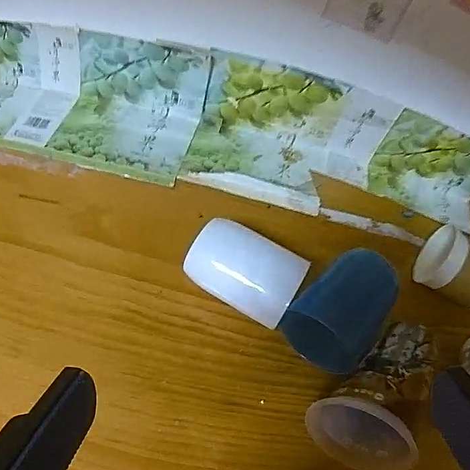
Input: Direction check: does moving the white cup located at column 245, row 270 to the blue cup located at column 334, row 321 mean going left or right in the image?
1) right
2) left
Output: 1
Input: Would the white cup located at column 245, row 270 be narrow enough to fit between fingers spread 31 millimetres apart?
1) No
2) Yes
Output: 1
